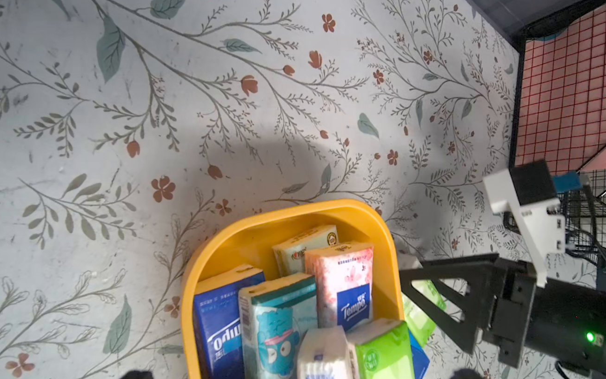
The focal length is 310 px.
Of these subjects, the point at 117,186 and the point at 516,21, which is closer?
the point at 117,186

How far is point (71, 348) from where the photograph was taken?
181 millimetres

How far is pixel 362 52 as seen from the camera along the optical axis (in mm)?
325

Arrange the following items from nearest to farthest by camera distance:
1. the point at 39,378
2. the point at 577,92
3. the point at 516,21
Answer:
the point at 39,378 < the point at 577,92 < the point at 516,21

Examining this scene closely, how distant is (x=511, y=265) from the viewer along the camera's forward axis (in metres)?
0.249

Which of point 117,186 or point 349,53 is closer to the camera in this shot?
point 117,186

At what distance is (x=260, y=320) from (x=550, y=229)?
231 millimetres

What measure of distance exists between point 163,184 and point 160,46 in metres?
0.090

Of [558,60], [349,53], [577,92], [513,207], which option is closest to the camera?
[513,207]

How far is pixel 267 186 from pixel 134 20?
14.1 cm

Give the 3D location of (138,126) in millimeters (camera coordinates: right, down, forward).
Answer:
(-111, -39, 211)

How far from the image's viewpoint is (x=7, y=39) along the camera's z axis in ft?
0.584

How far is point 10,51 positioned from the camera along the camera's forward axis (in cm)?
17.9

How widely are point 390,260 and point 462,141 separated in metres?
0.240

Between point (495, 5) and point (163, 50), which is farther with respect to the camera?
point (495, 5)

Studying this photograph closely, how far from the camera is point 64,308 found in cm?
18.1

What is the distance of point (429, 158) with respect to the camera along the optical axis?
369mm

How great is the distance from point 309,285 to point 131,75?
0.583 ft

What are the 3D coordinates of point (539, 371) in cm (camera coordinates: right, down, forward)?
(36.9, 26.7, 48.3)

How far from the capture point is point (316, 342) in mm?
181

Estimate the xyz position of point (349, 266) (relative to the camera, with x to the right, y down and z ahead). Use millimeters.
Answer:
(33, 52, 222)

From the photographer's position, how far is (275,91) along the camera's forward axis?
10.57 inches

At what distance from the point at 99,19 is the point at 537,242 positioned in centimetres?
34.3
